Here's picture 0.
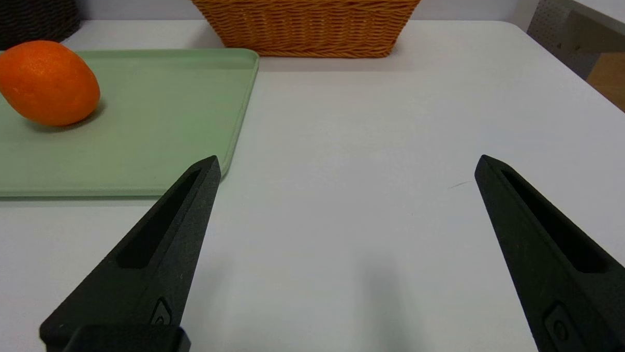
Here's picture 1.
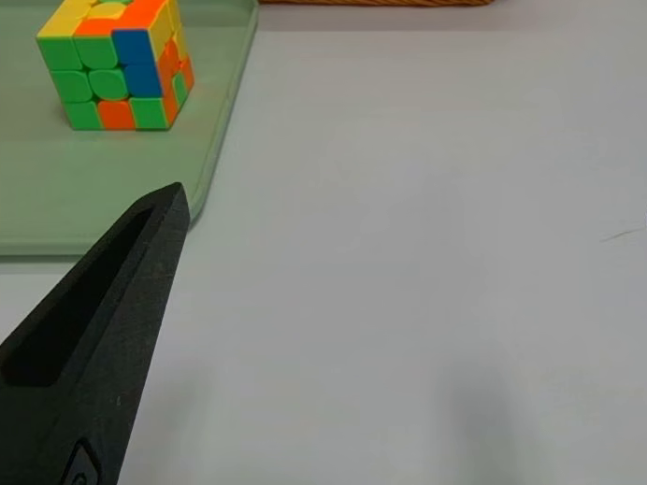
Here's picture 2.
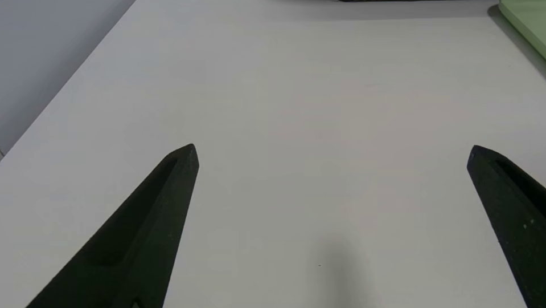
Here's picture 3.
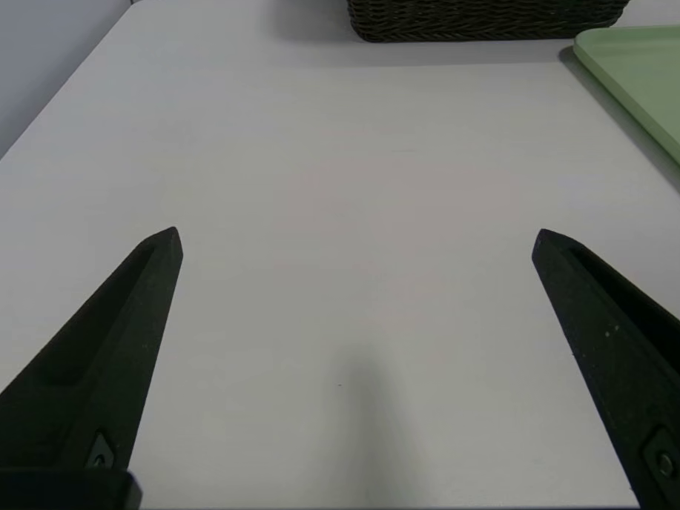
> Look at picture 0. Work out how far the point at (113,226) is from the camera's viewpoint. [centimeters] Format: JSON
{"estimate_cm": 24.1}
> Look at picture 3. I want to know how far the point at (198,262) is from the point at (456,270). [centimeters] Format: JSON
{"estimate_cm": 13.0}
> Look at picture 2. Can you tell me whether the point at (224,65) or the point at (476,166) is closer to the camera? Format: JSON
{"estimate": "point at (476,166)"}
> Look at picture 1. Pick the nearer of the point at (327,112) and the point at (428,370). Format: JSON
{"estimate": "point at (428,370)"}
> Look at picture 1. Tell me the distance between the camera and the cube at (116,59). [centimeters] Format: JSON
{"estimate_cm": 30.4}
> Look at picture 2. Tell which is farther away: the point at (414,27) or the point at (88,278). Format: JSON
{"estimate": "point at (414,27)"}
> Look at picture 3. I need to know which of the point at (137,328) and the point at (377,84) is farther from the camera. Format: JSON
{"estimate": "point at (377,84)"}
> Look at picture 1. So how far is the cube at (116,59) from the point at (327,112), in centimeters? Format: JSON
{"estimate_cm": 11.4}
